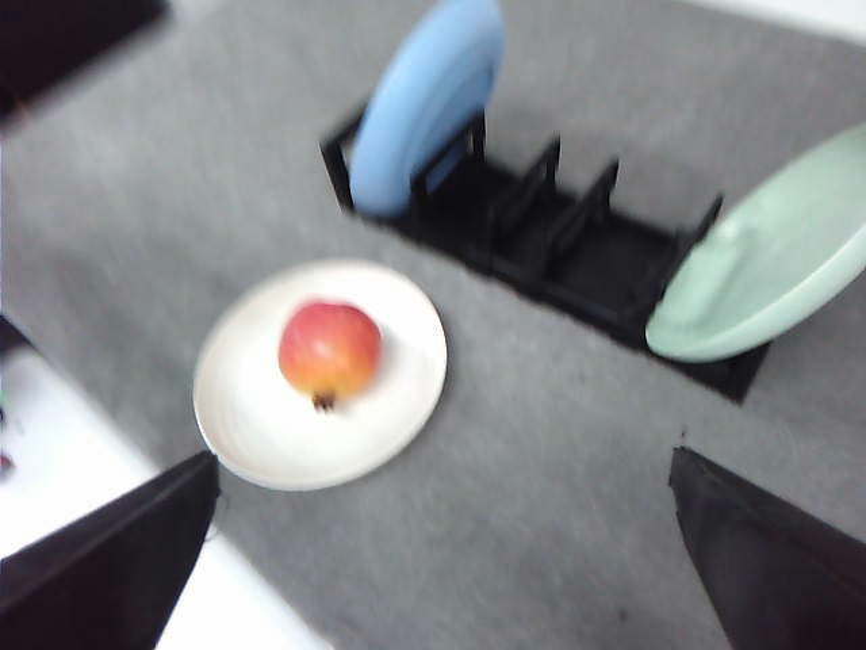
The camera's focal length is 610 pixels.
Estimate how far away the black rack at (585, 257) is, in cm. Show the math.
Actual span ~ 12.9 cm
Edges: (553, 305), (618, 173)
Apparent span = sqrt((618 - 553)**2 + (305 - 173)**2) = 147 px
Distance from the camera = focal length * actual span / apparent span = 610 * 12.9 / 147 = 53.5 cm
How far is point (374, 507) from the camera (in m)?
0.438
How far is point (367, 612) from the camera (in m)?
0.398
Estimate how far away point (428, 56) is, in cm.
43.4
